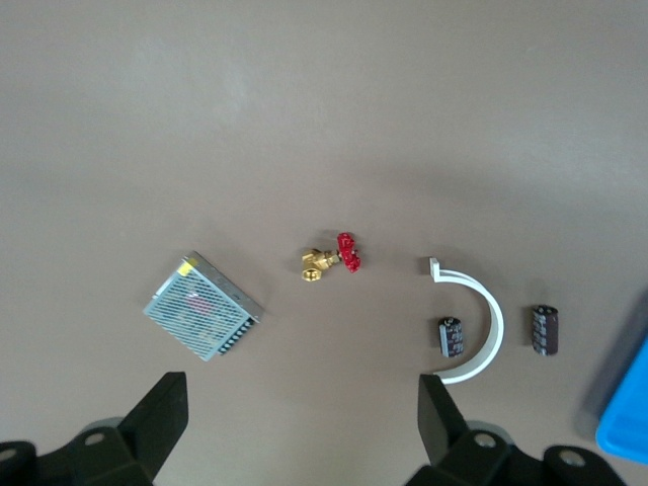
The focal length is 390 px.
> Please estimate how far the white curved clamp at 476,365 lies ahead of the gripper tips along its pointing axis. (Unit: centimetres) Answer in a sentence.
The fingertips would come level with the white curved clamp at 476,365 after a forward move of 36.9cm.
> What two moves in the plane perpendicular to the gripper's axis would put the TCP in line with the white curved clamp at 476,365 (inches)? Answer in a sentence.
To center the white curved clamp at 476,365 on the tool axis, the gripper moves 8.5in to the right and 5.3in down.
